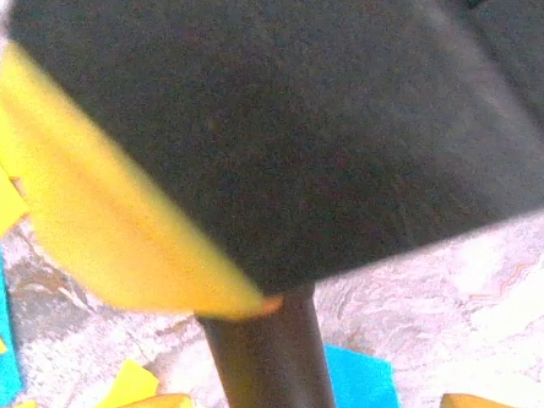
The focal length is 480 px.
the spot at [340, 351] camera depth = 229 millimetres.
viewer distance to the spot at [136, 393] = 223 millimetres.
the spot at [473, 308] distance to camera = 235 millimetres.
the spot at [65, 363] distance from lens = 235 millimetres.
depth to the spot at [79, 363] = 235 millimetres.
the spot at [26, 235] distance from viewpoint = 266 millimetres.
